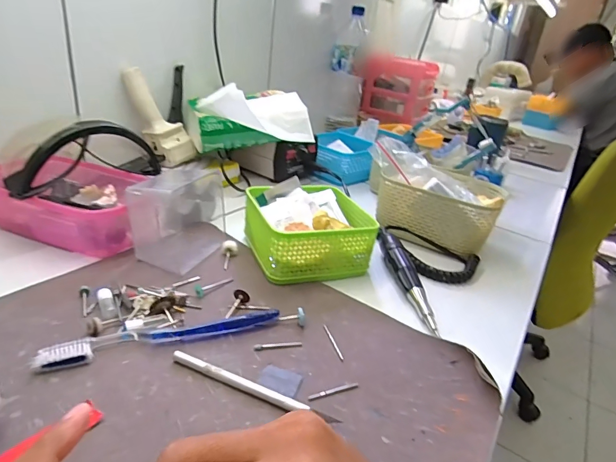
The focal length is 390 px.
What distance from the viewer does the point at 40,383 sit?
0.921 feet

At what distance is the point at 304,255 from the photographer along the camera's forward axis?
0.420m

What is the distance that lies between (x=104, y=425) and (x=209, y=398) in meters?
0.069

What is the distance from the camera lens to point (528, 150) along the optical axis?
1.227m

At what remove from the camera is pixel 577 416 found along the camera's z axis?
1.434 meters

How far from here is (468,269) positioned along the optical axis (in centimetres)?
47.9

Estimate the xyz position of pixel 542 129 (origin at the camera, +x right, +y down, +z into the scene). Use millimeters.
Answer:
(1008, -439, 1695)

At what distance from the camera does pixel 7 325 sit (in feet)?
1.060

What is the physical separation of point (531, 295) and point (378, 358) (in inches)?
9.37

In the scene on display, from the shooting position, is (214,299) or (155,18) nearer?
(214,299)

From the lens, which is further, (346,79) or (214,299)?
(346,79)

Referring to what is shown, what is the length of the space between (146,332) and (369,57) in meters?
1.071

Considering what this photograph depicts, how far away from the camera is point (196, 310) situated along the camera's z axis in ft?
1.215

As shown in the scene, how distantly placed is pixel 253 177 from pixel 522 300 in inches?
18.11

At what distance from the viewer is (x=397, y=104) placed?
114.2 cm

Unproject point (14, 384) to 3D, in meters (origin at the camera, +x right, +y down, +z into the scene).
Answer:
(-0.207, 0.108, 0.277)

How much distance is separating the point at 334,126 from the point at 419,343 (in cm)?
74.8

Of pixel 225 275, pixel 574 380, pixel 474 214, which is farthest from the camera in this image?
pixel 574 380

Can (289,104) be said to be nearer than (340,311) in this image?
No

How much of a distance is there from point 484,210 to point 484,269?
0.076 m

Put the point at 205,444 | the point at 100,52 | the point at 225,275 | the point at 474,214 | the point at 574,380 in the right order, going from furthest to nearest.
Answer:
the point at 574,380 → the point at 100,52 → the point at 474,214 → the point at 225,275 → the point at 205,444

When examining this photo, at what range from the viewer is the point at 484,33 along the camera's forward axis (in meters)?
2.044

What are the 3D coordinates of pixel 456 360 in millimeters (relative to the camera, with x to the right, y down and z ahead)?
(130, 114, 347)
